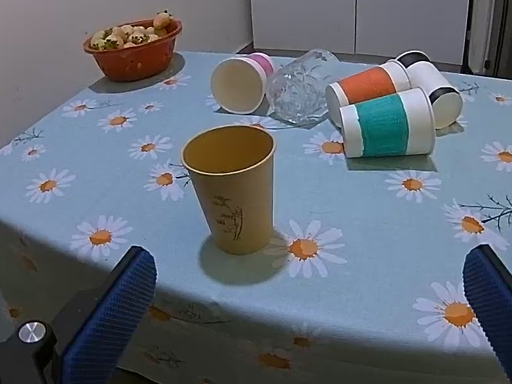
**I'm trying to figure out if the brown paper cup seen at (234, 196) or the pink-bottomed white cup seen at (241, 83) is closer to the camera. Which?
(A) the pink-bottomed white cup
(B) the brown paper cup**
B

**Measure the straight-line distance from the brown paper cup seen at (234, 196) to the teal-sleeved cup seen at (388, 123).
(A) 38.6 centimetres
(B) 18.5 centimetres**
B

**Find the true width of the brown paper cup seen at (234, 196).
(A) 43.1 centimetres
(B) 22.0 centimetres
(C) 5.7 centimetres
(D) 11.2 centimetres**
C

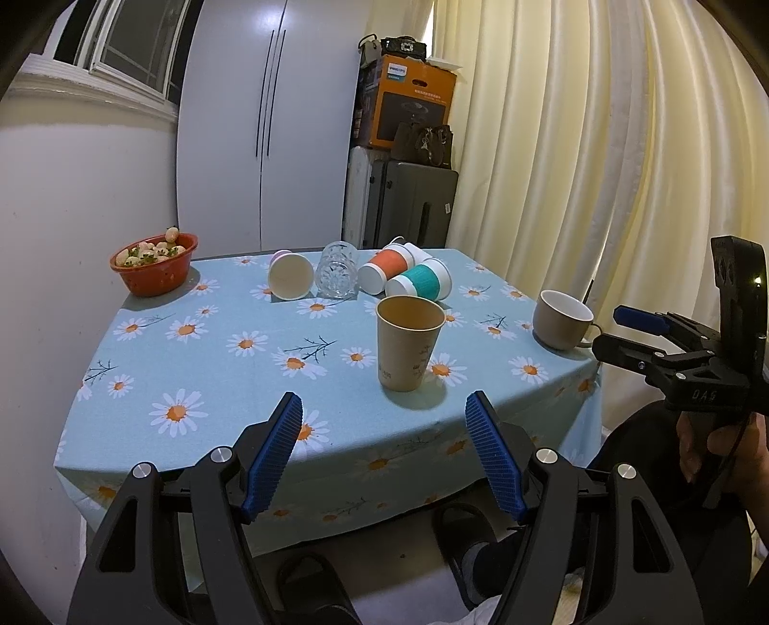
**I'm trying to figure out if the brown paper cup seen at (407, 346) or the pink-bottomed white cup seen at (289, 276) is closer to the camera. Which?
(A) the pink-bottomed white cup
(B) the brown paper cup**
B

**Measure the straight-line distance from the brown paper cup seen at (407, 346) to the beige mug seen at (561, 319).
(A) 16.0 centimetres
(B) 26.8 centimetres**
B

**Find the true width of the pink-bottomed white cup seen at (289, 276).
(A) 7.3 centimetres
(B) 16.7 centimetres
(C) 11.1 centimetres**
A

